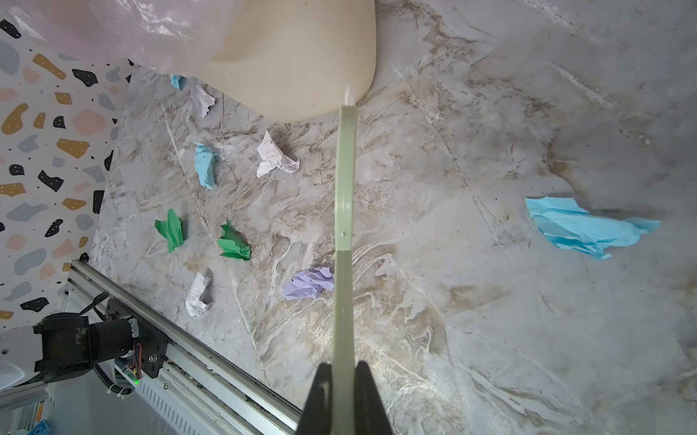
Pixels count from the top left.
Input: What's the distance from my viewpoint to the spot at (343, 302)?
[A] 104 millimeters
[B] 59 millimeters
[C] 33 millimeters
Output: [A] 104 millimeters
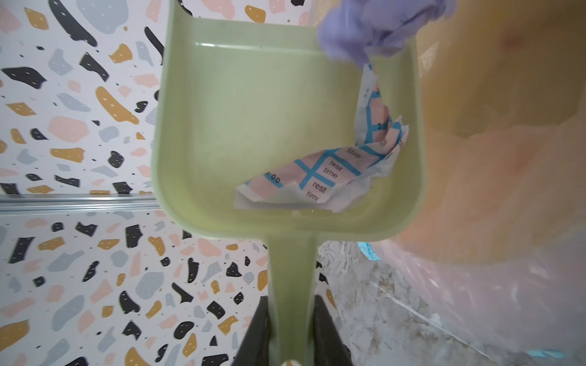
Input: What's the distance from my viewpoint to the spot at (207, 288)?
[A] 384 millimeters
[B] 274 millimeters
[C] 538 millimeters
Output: [C] 538 millimeters
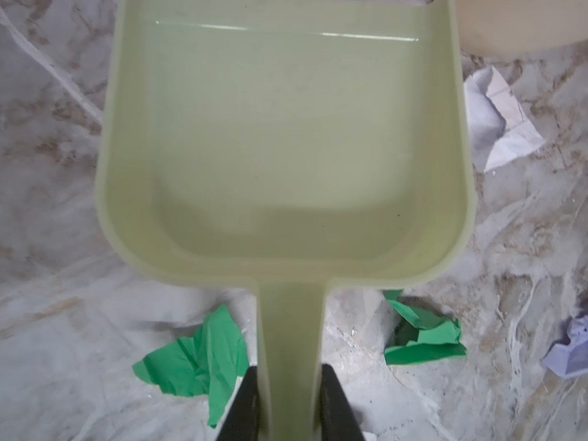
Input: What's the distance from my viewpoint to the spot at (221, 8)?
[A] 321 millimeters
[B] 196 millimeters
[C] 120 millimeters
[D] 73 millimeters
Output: [C] 120 millimeters
